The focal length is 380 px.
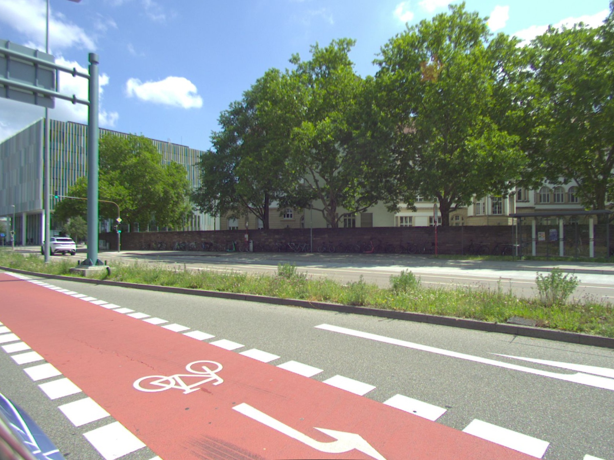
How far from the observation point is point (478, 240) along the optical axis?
1134 inches

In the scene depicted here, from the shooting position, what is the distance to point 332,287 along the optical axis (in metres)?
8.32

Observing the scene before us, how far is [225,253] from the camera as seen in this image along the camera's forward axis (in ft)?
130

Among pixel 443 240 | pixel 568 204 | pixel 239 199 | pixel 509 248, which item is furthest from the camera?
pixel 568 204

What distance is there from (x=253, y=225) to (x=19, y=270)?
144 ft

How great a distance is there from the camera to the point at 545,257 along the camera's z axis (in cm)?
2189

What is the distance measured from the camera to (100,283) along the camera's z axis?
455 inches

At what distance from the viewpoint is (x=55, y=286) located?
37.9 ft

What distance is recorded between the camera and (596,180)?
92.4ft

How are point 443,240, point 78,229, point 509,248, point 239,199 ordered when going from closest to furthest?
point 509,248 → point 443,240 → point 239,199 → point 78,229

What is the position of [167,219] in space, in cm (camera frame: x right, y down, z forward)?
(-2043, -143, 5720)

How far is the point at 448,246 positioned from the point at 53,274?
2551 cm

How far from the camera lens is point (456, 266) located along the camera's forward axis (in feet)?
64.0

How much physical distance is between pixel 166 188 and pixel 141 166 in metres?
3.90

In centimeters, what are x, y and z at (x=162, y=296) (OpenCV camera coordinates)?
(-344, 154, 931)

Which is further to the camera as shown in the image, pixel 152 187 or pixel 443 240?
pixel 152 187

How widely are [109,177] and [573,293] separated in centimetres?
5456

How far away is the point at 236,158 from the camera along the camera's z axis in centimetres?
3546

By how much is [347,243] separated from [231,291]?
81.0 ft

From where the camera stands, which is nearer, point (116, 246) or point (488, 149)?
point (488, 149)

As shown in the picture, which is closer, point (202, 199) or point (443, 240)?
point (443, 240)

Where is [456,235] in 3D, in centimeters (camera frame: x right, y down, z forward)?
(1172, 42, 2942)

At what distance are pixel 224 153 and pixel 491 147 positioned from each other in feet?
77.4
